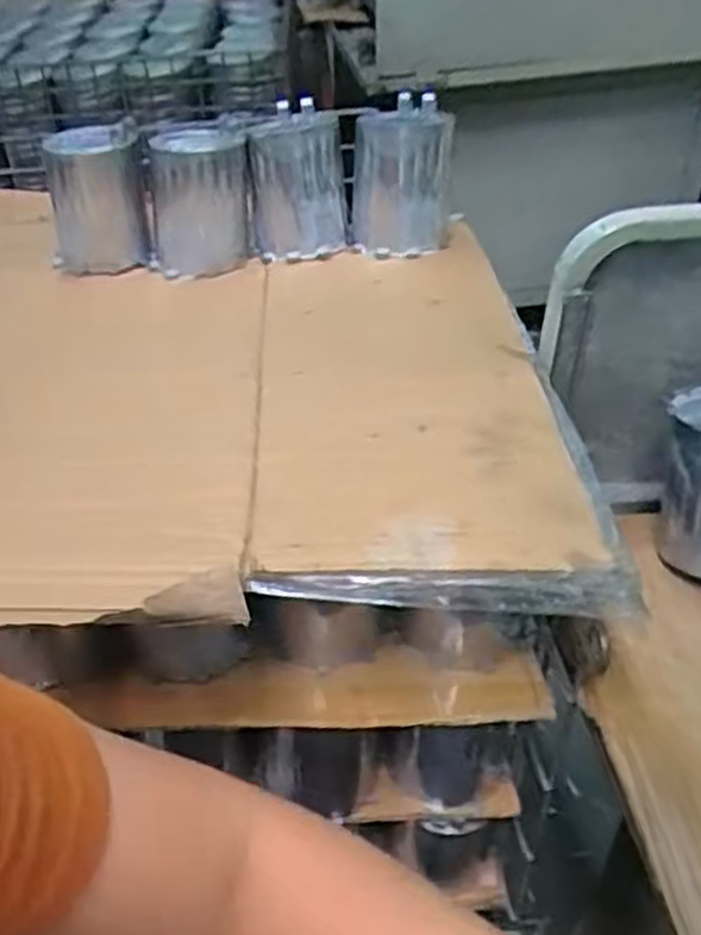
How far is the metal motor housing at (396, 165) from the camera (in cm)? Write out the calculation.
Edge pixels: (406, 92), (398, 257)
Physical span ≈ 15.6 cm
Span in pixels = √((406 - 398)² + (257 - 92)²) = 165 px
Focal length ≈ 880 px
Depth = focal length · physical span / span in pixels = 880 · 15.6 / 165 = 83.2 cm
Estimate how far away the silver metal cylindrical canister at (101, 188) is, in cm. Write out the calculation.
Edge pixels: (86, 126), (109, 274)
Physical span ≈ 14.3 cm
Span in pixels = √((109 - 86)² + (274 - 126)²) = 150 px
Depth = focal length · physical span / span in pixels = 880 · 14.3 / 150 = 83.9 cm
